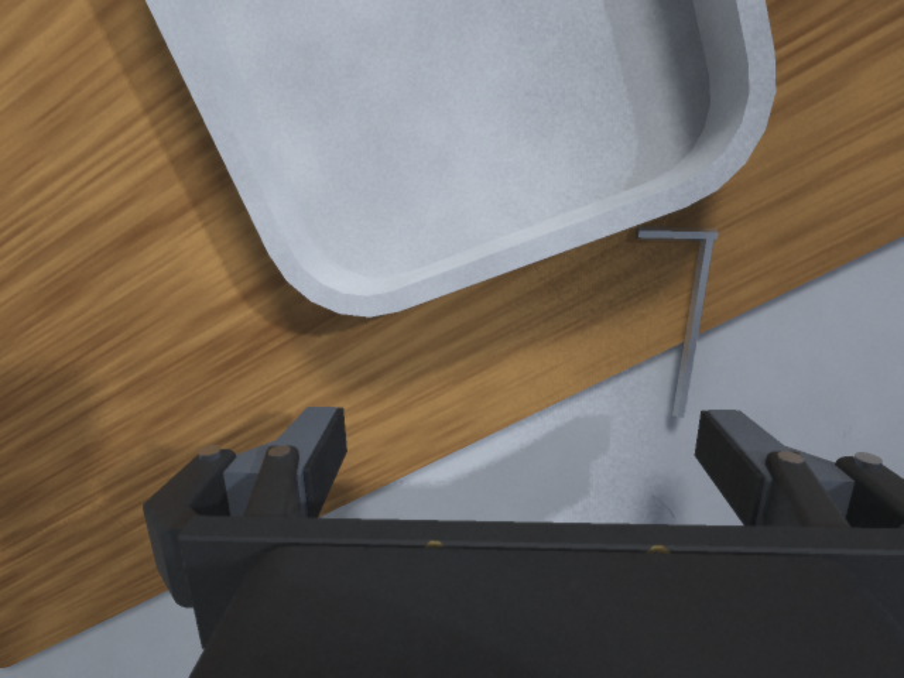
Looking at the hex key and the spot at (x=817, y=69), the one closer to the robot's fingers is the hex key.
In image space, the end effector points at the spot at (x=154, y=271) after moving up.
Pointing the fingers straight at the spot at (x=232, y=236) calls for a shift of 8.2 centimetres to the left and 4.6 centimetres up.
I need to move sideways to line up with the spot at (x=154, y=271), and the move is 10.7 centimetres to the left.
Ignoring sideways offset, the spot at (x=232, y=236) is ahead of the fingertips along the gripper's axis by 2.8 centimetres.
